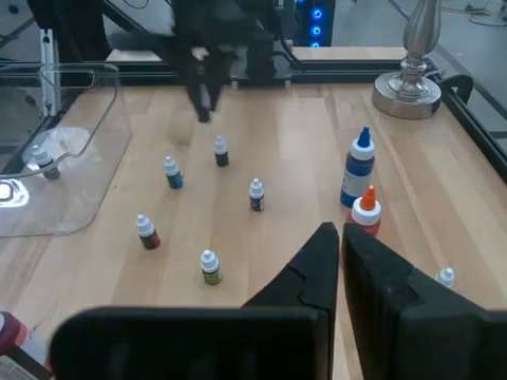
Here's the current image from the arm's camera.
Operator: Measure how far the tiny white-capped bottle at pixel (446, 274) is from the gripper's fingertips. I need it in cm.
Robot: Estimated at 28.0 cm.
